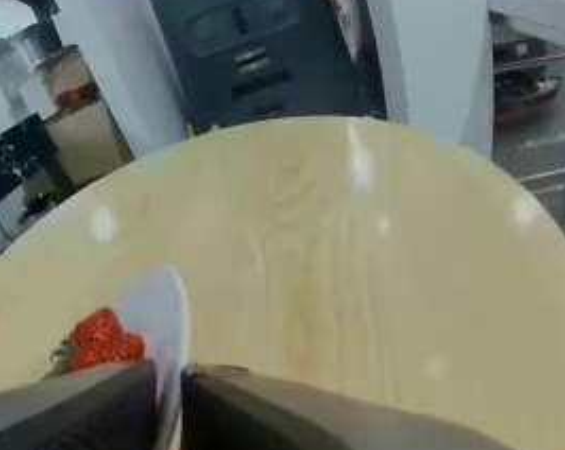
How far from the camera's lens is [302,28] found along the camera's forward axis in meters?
0.87

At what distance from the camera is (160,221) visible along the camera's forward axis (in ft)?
1.04

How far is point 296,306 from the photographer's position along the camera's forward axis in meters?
0.21

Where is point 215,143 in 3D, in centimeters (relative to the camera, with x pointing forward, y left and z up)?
(45.2, 9.3, 11.9)

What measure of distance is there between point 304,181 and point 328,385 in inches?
8.08

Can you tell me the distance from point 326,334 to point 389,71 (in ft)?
2.33

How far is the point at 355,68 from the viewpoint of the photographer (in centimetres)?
101.9

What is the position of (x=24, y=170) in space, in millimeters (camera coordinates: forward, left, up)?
(663, 675, 144)

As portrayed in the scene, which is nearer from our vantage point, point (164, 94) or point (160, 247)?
point (160, 247)

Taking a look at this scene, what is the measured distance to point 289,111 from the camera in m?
1.03

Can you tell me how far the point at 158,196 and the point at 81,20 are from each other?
761 mm

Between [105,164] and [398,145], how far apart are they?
0.96 m

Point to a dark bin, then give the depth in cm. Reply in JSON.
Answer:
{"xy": [251, 9], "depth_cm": 82.5}

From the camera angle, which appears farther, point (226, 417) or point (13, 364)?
point (13, 364)

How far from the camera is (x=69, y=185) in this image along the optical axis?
84.6 centimetres

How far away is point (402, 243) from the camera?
24.5 centimetres

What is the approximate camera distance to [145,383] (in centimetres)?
9.1

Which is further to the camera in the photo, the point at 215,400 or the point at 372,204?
the point at 372,204

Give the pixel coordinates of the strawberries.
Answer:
(103, 338)
